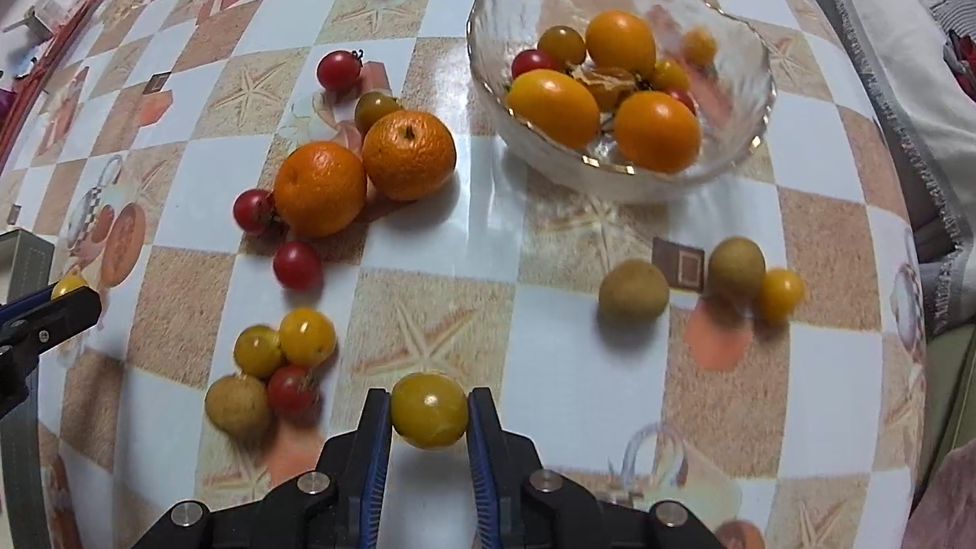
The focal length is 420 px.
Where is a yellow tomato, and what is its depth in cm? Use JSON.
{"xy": [427, 402], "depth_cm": 10.8}
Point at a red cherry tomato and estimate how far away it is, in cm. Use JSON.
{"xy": [298, 266], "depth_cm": 15.9}
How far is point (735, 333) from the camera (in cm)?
13.6
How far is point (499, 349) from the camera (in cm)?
15.3
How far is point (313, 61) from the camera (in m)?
0.207
